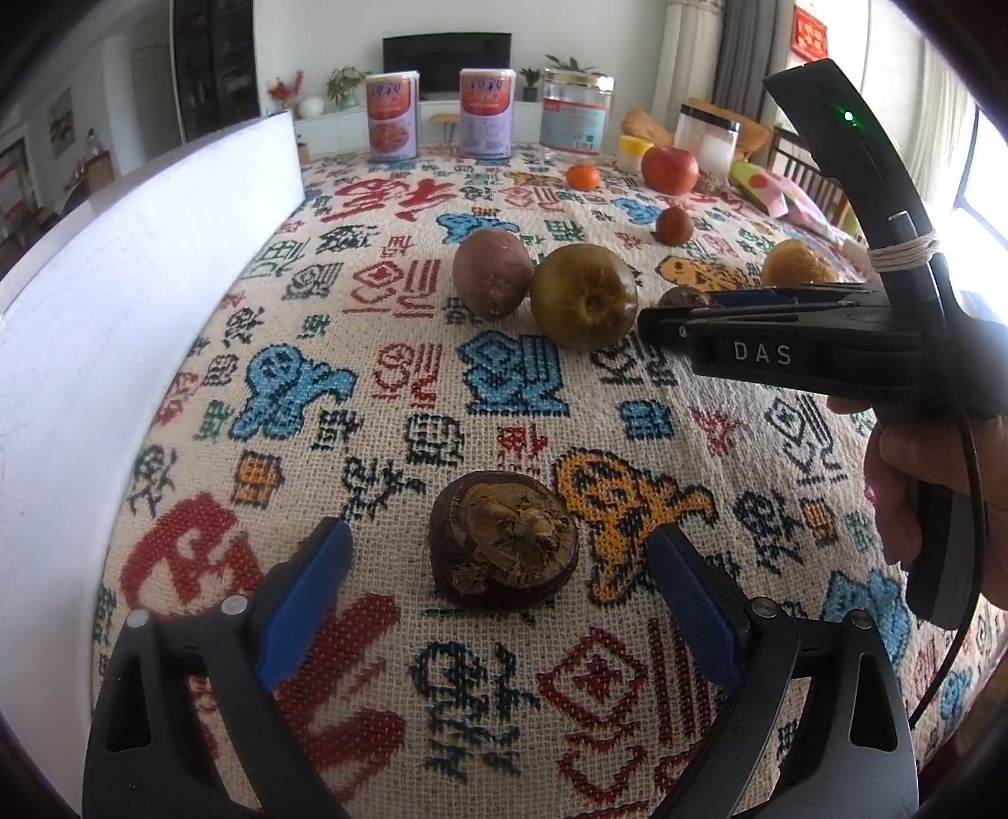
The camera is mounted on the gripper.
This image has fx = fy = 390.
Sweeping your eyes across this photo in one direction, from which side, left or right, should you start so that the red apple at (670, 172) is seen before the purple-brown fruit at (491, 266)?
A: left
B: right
B

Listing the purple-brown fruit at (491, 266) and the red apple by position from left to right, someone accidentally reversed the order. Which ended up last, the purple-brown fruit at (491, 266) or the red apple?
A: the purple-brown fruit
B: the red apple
A

